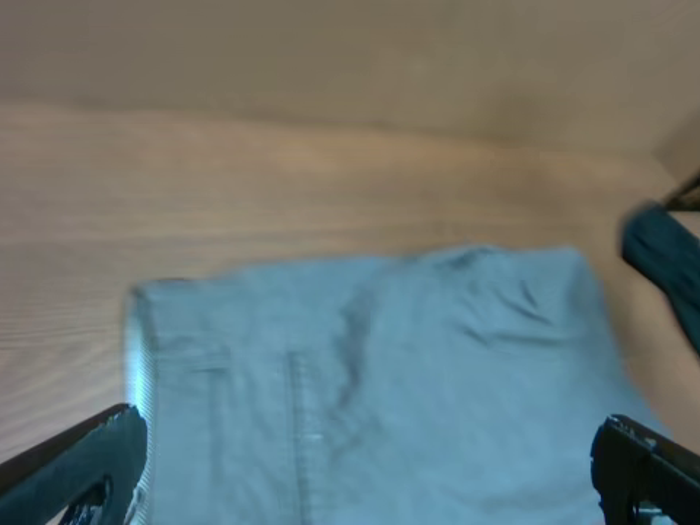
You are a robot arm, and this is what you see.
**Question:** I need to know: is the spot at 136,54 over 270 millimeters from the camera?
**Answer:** Yes

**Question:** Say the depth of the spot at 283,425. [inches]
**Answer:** About 14.6 inches

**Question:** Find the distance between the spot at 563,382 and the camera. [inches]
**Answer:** About 19.5 inches

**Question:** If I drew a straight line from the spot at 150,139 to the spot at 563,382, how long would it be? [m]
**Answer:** About 0.496 meters

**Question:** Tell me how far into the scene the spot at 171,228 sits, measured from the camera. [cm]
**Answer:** About 43.3 centimeters

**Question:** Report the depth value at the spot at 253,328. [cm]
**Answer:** About 40.6 centimeters

